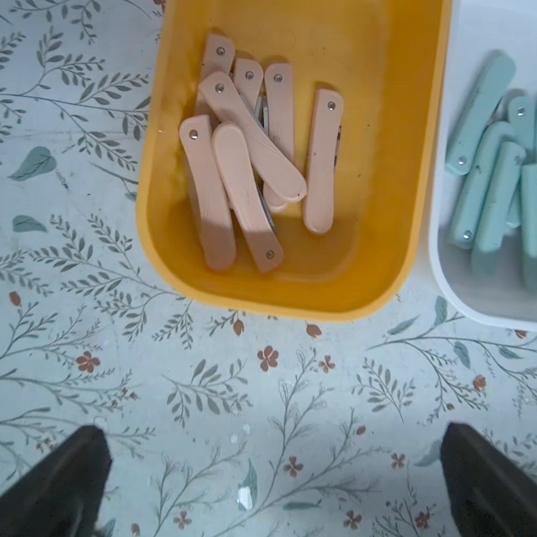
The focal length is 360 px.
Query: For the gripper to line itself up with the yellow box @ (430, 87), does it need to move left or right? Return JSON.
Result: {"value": "right"}
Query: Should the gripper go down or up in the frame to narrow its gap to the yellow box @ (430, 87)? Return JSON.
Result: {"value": "up"}
